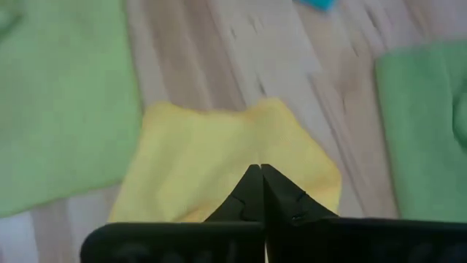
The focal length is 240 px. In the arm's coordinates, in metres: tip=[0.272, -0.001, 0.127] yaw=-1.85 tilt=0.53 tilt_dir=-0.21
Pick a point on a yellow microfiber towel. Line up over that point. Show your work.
Yellow microfiber towel: at (200, 147)
Where the gripper would land: (250, 173)
Gap right in the image ≈ -0.053 m
Gap up in the image ≈ 0.028 m
Image right, in the arm's axes = (cos(yaw), sin(yaw)) = (cos(-1.85), sin(-1.85)) = (-0.276, -0.961)
Image up, in the arm's axes = (-sin(yaw), cos(yaw)) = (0.961, -0.276)
Move = gap right × image right + gap up × image up = -0.053 × (-0.276, -0.961) + 0.028 × (0.961, -0.276) = (0.042, 0.043) m
Target = tip + move = (0.272, -0.001) + (0.042, 0.043) = (0.314, 0.042) m
Length of the move = √(0.042² + 0.043²) = 0.060 m
Already lined up (within 0.02 m)? 0.060 ≥ 0.02, so no
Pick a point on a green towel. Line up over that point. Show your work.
Green towel: at (420, 72)
Where the gripper would land: (250, 173)
Gap right in the image ≈ 0.177 m
Gap up in the image ≈ 0.104 m
Image right, in the arm's axes = (cos(yaw), sin(yaw)) = (cos(-1.85), sin(-1.85)) = (-0.276, -0.961)
Image up, in the arm's axes = (-sin(yaw), cos(yaw)) = (0.961, -0.276)
Move = gap right × image right + gap up × image up = 0.177 × (-0.276, -0.961) + 0.104 × (0.961, -0.276) = (0.051, -0.199) m
Target = tip + move = (0.272, -0.001) + (0.051, -0.199) = (0.323, -0.200) m
Length of the move = √(0.051² + (-0.199)²) = 0.205 m
Already lined up (within 0.02 m)? 0.205 ≥ 0.02, so no
